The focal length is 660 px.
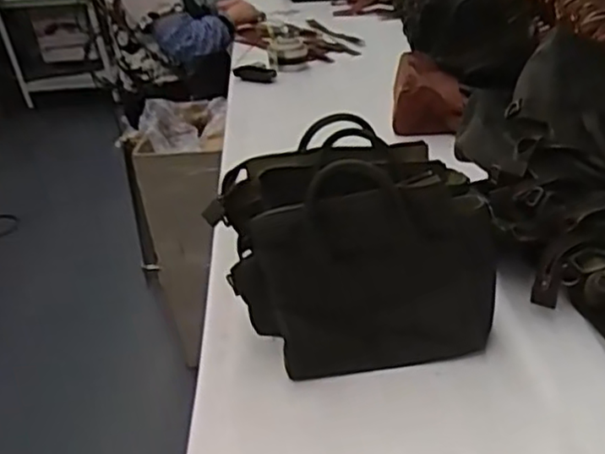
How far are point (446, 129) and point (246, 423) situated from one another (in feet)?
2.715

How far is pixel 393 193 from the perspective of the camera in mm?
744

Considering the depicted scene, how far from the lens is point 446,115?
1.335 metres

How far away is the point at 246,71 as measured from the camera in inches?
72.69

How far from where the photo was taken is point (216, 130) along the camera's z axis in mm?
1896

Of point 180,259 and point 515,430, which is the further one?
point 180,259

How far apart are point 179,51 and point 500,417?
171.9cm

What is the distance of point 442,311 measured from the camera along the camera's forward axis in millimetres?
762

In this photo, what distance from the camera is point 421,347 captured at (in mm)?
765

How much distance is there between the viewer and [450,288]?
0.760m

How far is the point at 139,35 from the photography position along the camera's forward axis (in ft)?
6.955

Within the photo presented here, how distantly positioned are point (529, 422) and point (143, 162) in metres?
1.346

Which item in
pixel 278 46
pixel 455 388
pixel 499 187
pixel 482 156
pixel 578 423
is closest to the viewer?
pixel 578 423

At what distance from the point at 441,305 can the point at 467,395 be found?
0.113 m

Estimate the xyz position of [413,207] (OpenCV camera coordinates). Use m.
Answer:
(0.126, -0.022, 0.745)

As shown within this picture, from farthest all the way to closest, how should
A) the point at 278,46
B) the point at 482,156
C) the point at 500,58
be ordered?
the point at 278,46
the point at 500,58
the point at 482,156

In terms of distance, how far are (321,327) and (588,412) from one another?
313 millimetres

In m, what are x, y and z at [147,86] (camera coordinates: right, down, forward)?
(-0.451, -0.423, 2.181)

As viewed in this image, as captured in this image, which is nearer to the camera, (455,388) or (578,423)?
(578,423)

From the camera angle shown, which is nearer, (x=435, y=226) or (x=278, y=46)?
(x=435, y=226)

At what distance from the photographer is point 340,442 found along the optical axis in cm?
68.3

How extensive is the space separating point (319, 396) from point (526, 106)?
1.623 ft

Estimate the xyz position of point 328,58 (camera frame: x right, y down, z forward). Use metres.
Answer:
(0.084, -0.493, 1.999)
